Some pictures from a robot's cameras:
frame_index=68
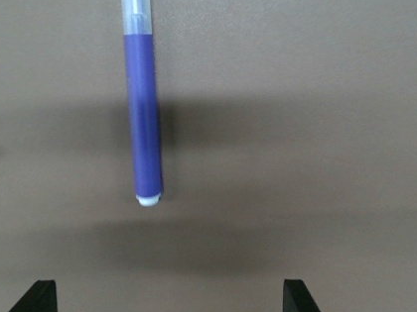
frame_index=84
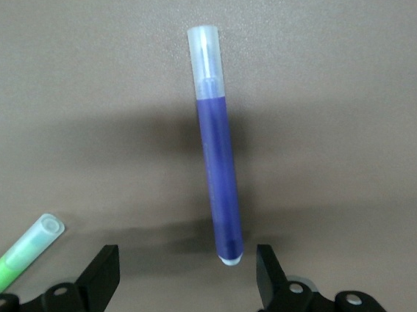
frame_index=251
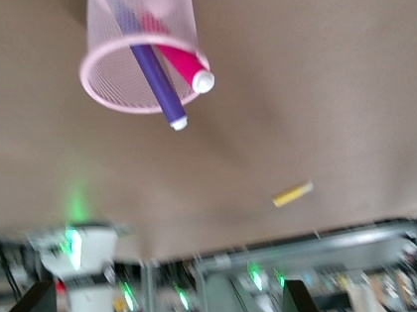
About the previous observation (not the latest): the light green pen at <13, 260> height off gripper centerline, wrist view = 5 millimeters down
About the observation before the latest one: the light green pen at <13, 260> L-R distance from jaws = 103 millimeters left
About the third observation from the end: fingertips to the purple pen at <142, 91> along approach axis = 55 millimeters
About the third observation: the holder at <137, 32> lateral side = left
